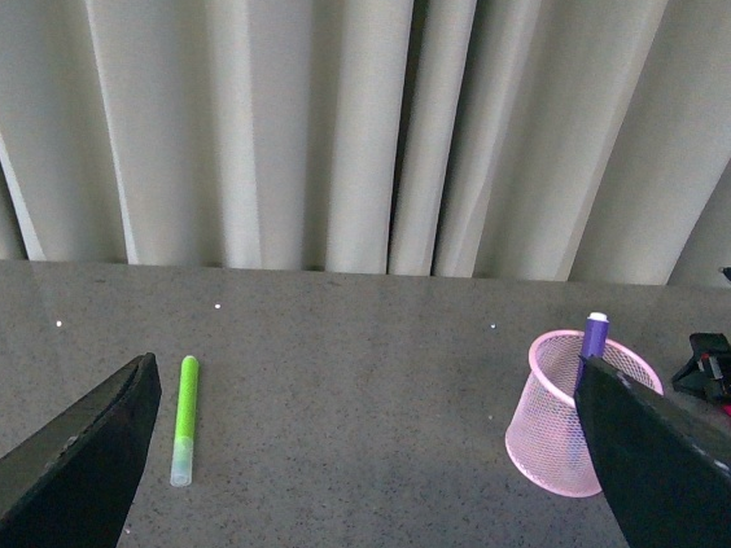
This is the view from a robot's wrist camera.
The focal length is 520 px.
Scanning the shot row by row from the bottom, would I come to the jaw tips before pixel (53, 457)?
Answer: no
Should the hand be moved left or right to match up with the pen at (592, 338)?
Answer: right
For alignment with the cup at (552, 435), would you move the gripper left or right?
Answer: right
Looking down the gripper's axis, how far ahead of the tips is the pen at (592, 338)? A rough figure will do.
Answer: 24 cm
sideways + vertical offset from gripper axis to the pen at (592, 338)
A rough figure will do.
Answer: 20 cm right, then 18 cm down
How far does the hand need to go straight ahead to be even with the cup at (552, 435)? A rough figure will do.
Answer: 19 cm
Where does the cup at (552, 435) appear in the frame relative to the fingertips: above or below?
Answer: below
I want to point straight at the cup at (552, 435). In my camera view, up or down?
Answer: down
